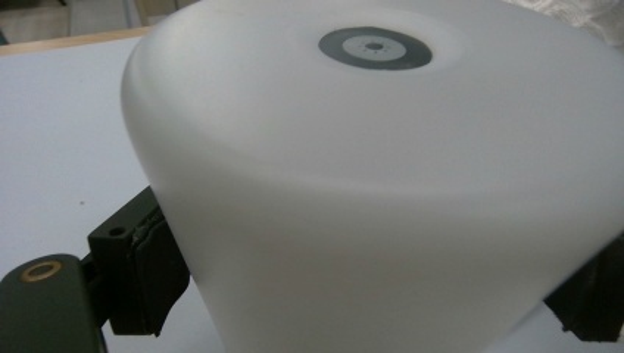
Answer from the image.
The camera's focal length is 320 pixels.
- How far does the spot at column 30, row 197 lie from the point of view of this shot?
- 7.3 in.
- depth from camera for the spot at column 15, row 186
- 7.6 in.
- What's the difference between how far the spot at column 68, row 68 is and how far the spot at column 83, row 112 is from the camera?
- 2.0 in.
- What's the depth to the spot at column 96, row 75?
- 11.5 in.
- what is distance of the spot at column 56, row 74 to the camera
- 11.5 in.
